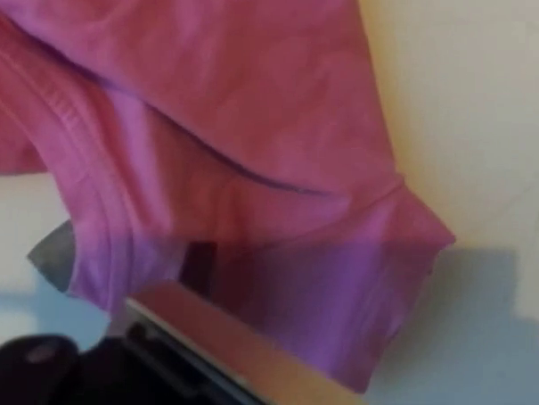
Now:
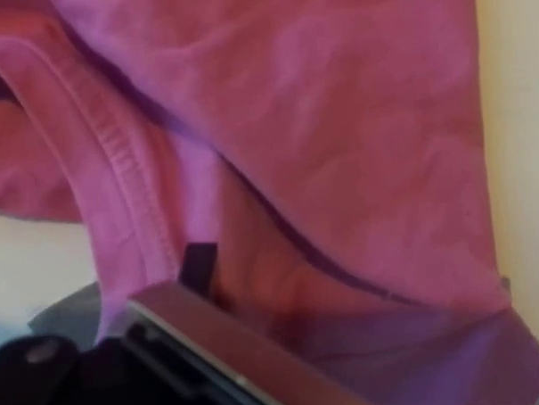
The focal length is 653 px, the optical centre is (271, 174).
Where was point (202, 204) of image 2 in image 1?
[138, 142]
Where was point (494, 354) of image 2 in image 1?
[390, 223]
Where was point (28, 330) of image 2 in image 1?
[27, 261]
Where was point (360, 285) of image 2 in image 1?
[275, 186]
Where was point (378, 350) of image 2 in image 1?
[298, 234]
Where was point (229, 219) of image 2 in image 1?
[161, 151]
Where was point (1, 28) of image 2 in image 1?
out of view
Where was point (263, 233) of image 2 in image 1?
[191, 157]
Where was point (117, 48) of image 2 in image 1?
[44, 31]
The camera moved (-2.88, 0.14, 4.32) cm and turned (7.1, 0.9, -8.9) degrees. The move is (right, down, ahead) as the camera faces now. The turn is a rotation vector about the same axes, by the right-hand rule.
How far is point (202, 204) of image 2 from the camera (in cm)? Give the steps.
In image 1: (138, 142)
Lens distortion: small
Corrected for the turn = (138, 142) rotated by (-7.1, -0.9, 8.9) degrees = (128, 202)
Shift in x = 128 - 202 = -74 px
Pixels from centre = 128 - 271 = -143 px
Depth = (focal length × move right - pixels from centre × move ahead) / shift = (653 × (-2.88) - (-143) × 4.32) / (-74) = (-1880.64 - (-617.76)) / (-74) = -1262.88 / (-74) = 17.1 cm
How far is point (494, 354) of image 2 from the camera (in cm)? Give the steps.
In image 1: (390, 223)
Lens distortion: small
Corrected for the turn = (390, 223) rotated by (-7.1, -0.9, 8.9) degrees = (366, 322)
Shift in x = 366 - 494 = -128 px
Pixels from centre = 366 - 271 = 95 px
Depth = (focal length × move right - pixels from centre × move ahead) / shift = (653 × (-2.88) - 95 × 4.32) / (-128) = (-1880.64 - 410.4) / (-128) = -2291.04 / (-128) = 17.9 cm
